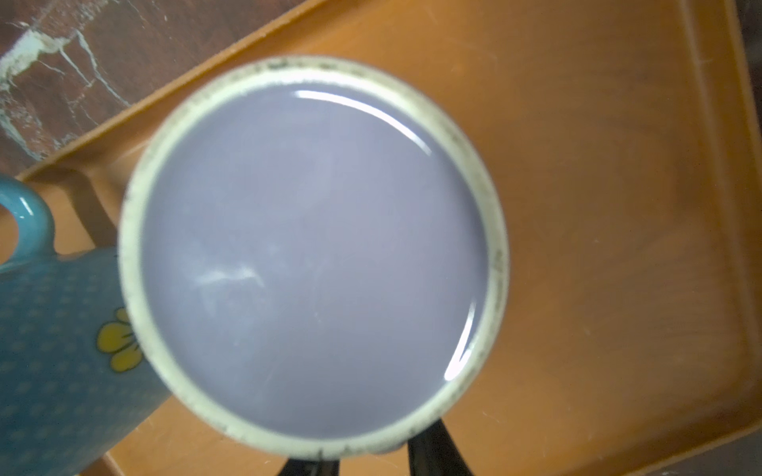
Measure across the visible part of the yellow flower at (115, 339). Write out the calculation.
Physical size ≈ 1.9 cm
Endpoints: (109, 322), (127, 370)
Size in pixels = √((127 - 109)² + (370 - 322)²) = 51 px
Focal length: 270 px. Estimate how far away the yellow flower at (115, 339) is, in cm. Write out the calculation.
Depth = focal length · physical size / size in pixels = 270 · 1.9 / 51 = 10.1 cm
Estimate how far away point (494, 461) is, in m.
0.16
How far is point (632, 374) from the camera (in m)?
0.15
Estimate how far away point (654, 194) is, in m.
0.13
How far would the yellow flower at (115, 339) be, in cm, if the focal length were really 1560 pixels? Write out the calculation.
Depth = focal length · physical size / size in pixels = 1560 · 1.9 / 51 = 58.1 cm
